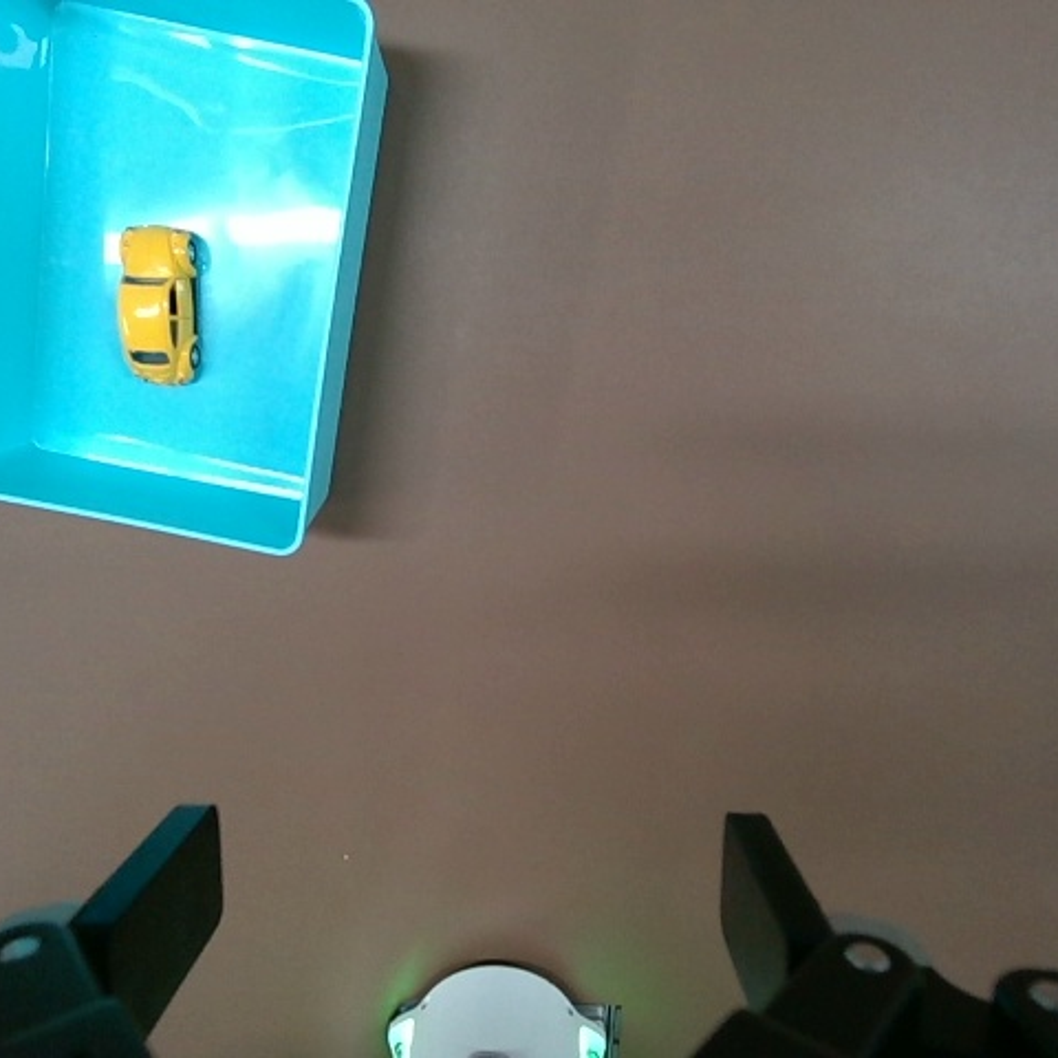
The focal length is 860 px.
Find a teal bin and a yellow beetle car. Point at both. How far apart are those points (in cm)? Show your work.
Teal bin: at (87, 120), depth ~ 57.4 cm
Yellow beetle car: at (159, 336), depth ~ 56.6 cm
Offset across the image ~ 15.9 cm
Depth offset = 57.4 - 56.6 = 0.8 cm
Distance = sqrt(offset across the image**2 + depth offset**2) = sqrt(15.9**2 + 0.8**2) = 15.9 cm
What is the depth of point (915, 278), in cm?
58.7
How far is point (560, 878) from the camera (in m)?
0.706
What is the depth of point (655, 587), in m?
0.644
